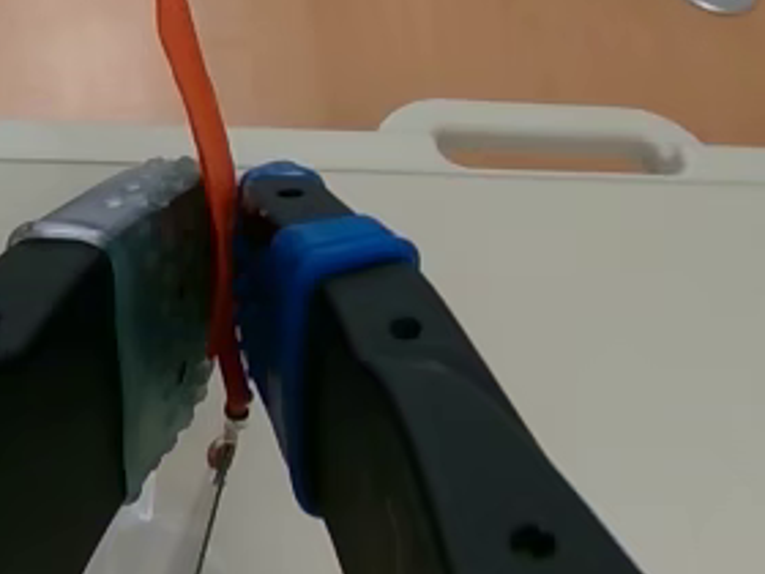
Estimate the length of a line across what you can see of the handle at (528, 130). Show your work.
Actual span ≈ 12.7 cm
Endpoints: (386, 117), (699, 146)
Apparent span = √((699 - 386)² + (146 - 117)²) = 314 px
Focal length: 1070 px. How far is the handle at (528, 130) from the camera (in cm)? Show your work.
Distance = focal length × actual span / apparent span = 1070 × 12.7 / 314 = 43.3 cm
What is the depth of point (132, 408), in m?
0.108
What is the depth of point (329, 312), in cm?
9.6
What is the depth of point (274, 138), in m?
0.393
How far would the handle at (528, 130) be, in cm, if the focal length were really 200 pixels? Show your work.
Distance = focal length × actual span / apparent span = 200 × 12.7 / 314 = 8.1 cm
